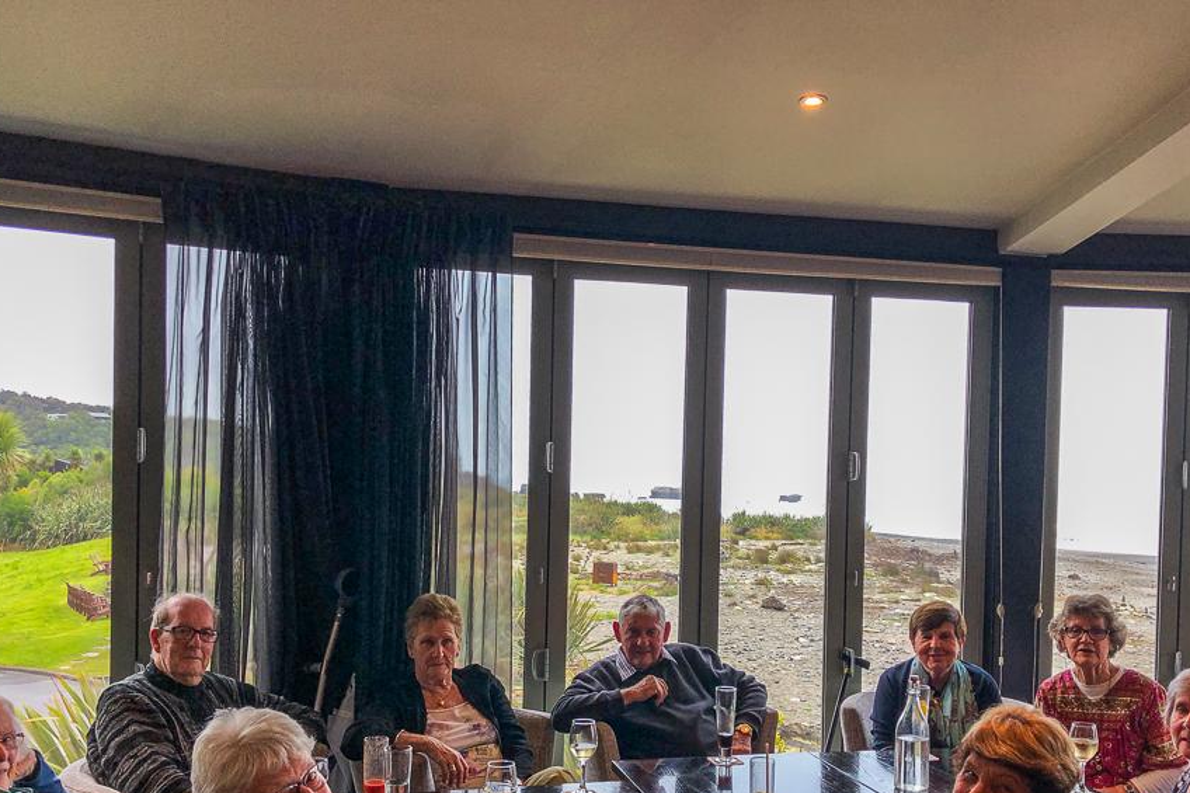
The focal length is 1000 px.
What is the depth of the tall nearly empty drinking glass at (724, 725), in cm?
288.1
